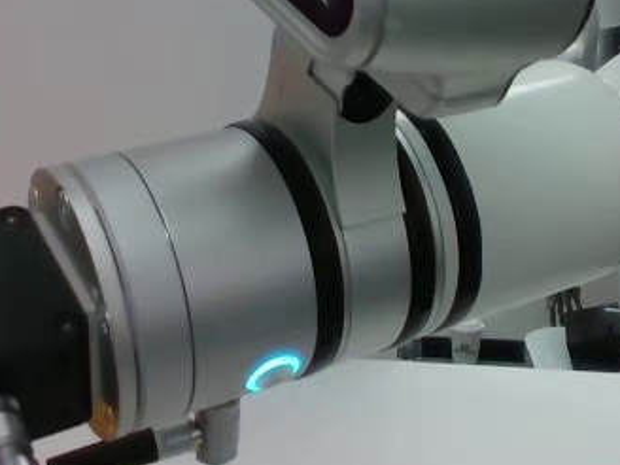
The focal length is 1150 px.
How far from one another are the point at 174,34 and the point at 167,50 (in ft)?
0.036

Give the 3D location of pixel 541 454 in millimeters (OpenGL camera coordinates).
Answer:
(124, -118, -620)

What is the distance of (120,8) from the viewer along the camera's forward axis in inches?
29.26

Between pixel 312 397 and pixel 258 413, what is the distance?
38 mm

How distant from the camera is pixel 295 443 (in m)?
0.630

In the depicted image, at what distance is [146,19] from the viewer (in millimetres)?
743

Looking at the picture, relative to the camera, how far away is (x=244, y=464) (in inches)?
23.73

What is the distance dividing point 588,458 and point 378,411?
4.81 inches

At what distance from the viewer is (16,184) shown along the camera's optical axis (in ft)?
2.536

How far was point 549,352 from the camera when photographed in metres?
2.232

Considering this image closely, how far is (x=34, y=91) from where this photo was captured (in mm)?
759

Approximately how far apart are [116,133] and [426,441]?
0.957 ft

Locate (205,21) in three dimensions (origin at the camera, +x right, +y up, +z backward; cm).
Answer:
(-6.8, 13.7, -74.1)

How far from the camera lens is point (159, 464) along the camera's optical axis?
1.975 feet

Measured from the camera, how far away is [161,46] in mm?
747

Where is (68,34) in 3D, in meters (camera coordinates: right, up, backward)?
(-0.157, 0.129, -0.749)

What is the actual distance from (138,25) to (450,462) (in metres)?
0.343
